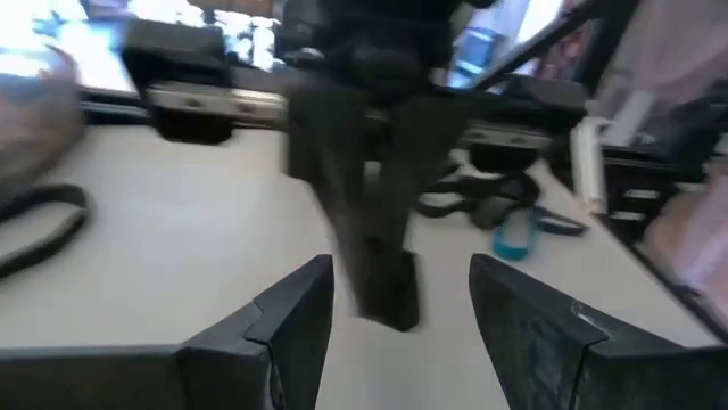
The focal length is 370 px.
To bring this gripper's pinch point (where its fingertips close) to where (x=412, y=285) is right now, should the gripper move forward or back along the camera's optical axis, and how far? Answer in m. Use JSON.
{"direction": "forward", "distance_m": 0.024}

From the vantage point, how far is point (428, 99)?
0.454 ft

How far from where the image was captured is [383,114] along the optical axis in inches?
5.53

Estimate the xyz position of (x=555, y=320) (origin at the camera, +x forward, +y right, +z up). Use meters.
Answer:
(0.066, 0.034, -0.020)

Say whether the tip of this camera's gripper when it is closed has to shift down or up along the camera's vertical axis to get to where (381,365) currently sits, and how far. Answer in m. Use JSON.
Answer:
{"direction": "down", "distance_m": 0.081}

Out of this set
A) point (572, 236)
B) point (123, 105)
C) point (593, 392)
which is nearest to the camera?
point (593, 392)

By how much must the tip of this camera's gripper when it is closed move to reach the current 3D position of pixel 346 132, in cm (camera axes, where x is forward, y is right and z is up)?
(2.5, -1.8, 4.7)

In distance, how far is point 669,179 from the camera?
0.567 meters

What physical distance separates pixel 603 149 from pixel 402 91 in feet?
1.829

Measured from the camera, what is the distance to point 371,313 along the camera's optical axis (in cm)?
12.6

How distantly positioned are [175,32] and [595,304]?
1.167ft

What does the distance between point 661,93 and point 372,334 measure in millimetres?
1588

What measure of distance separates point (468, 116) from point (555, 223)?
307 mm

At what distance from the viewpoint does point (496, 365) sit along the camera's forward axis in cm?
8.9

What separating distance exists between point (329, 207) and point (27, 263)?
0.816 ft

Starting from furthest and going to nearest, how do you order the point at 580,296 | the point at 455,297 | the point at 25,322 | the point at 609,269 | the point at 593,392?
the point at 609,269 → the point at 580,296 → the point at 455,297 → the point at 25,322 → the point at 593,392

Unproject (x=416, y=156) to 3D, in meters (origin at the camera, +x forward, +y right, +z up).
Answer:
(0.141, 0.019, 0.020)

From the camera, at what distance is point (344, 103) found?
0.133 m

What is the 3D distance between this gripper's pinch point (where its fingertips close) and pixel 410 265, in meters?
0.024

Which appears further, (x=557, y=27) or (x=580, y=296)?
(x=557, y=27)

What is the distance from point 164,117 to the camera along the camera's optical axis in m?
0.162

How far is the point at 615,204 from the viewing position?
58.1 cm

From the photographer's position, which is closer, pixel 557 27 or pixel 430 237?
pixel 430 237

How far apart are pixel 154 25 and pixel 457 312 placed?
0.258 m

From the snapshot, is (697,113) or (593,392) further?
(697,113)

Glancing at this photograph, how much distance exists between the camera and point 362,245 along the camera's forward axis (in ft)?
0.417

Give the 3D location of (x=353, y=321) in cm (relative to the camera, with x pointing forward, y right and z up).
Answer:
(26.2, -1.0, -8.0)
